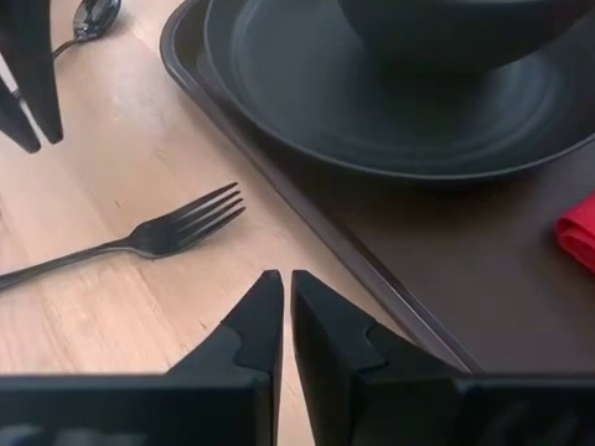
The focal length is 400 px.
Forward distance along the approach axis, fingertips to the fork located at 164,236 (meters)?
About 0.113 meters, forward only.
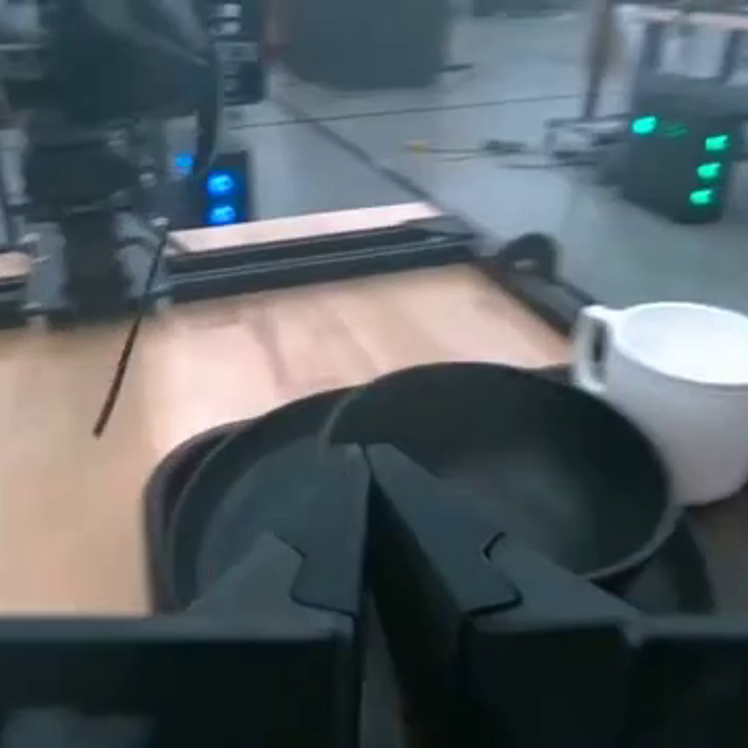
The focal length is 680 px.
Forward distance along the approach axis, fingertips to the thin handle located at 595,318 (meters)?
About 0.299 meters, forward only.
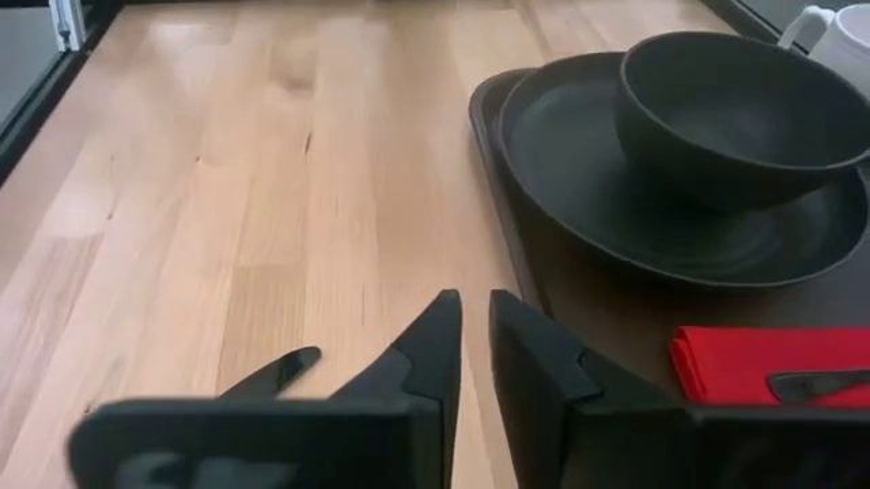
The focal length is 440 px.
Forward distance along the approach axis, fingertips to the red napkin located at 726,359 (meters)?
About 0.102 meters, forward only.
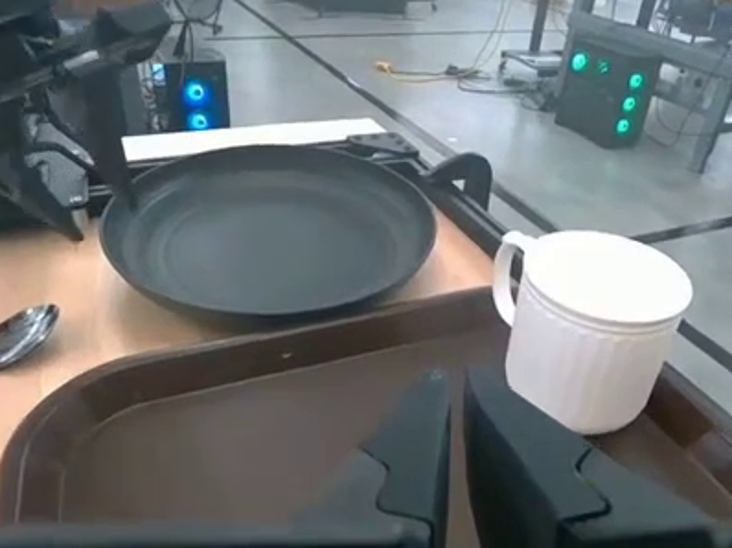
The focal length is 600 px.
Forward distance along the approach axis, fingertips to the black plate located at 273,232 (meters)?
About 0.395 meters, forward only.
